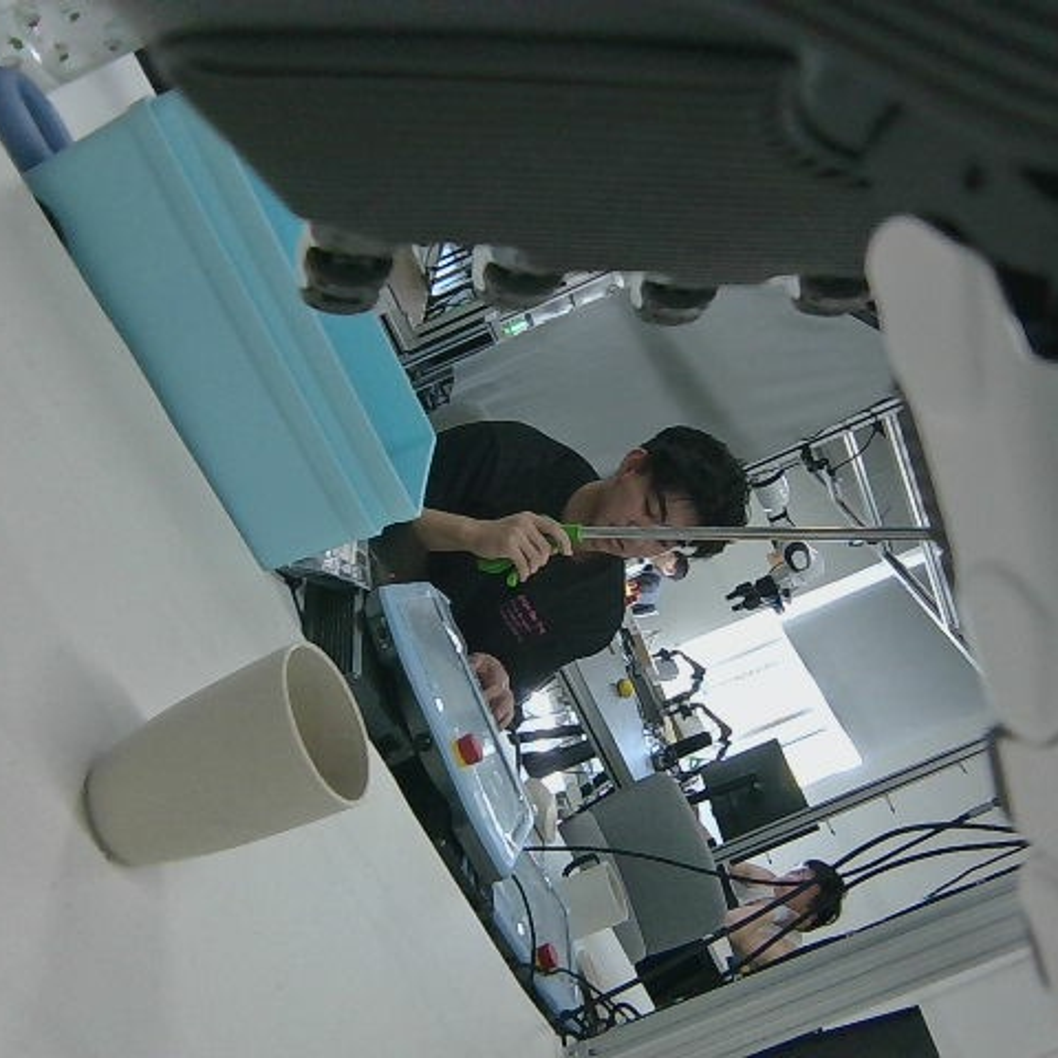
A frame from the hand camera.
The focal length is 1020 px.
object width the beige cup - 6.9 cm
